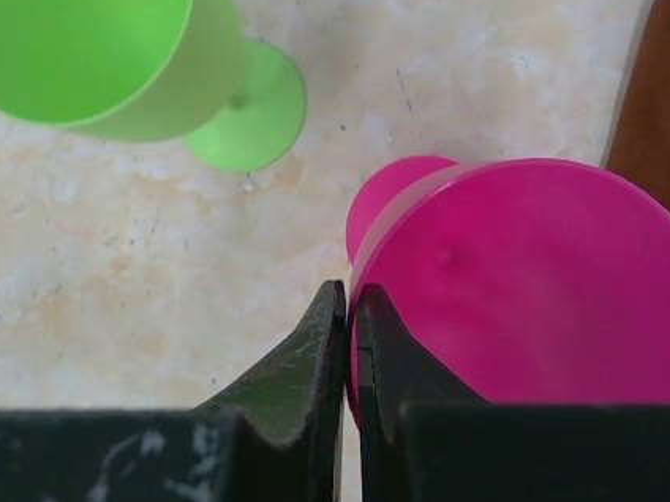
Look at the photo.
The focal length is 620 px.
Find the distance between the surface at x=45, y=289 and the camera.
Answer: 14.5 in
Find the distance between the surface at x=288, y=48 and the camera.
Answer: 13.5 in
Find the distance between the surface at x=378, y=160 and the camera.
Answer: 13.2 in
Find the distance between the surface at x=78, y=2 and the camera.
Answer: 9.3 in
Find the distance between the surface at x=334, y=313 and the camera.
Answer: 4.8 in
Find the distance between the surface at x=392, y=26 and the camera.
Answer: 13.1 in
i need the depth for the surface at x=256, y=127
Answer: 13.5 in
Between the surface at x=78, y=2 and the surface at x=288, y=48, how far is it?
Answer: 5.1 in
